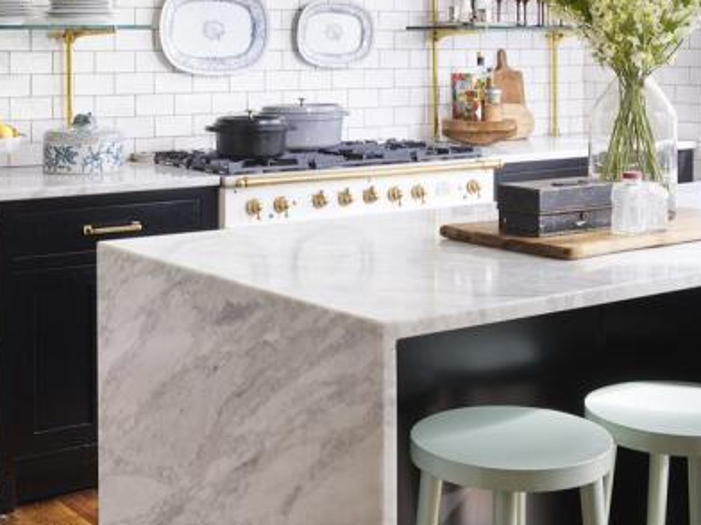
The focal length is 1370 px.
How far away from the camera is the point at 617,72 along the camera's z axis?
9.99 feet

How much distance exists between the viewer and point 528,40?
6.27 meters

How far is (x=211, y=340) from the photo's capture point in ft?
8.64

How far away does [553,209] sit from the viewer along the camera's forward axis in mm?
2905

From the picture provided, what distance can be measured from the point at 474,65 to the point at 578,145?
0.71 m

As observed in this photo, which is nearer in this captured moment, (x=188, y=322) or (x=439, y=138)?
(x=188, y=322)

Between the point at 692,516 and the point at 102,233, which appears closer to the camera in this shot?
the point at 692,516

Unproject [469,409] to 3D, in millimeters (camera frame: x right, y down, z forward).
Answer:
(223, 274, 2584)

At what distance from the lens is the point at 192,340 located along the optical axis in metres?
2.70

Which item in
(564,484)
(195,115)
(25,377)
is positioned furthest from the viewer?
(195,115)

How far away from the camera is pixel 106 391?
3018 mm

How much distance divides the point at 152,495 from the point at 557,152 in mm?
3020

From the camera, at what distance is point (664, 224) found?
9.96 ft

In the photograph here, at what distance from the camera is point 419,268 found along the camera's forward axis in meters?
2.66

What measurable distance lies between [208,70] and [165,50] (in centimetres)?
20

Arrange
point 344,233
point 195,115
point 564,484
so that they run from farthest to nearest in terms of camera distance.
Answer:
point 195,115 > point 344,233 > point 564,484

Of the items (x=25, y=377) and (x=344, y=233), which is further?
(x=25, y=377)

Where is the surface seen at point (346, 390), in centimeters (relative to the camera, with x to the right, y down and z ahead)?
(-1, 21, 227)

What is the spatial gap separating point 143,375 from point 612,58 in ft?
4.01

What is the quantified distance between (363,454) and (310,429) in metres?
0.16

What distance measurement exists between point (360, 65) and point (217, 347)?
331cm

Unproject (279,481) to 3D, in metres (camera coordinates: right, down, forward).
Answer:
(-0.12, 0.38, 2.48)

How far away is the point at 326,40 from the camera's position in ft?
18.6
